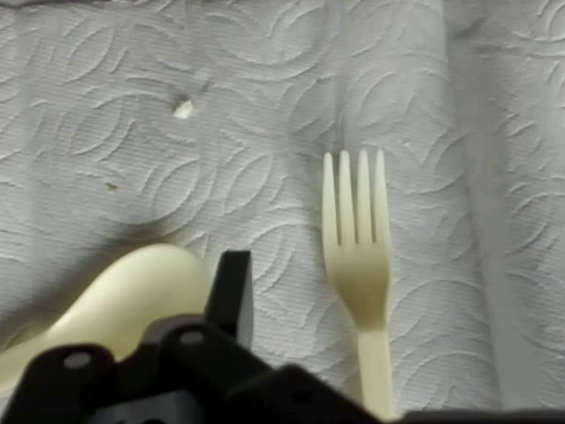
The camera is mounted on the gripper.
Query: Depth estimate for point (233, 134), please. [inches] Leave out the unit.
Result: 9.0
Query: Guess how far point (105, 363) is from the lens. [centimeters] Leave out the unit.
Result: 11.0
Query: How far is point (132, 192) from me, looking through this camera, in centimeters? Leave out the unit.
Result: 22.5
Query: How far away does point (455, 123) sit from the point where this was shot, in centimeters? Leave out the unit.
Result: 23.7
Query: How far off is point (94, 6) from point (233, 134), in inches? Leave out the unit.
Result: 2.7
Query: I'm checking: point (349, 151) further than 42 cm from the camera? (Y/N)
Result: N.
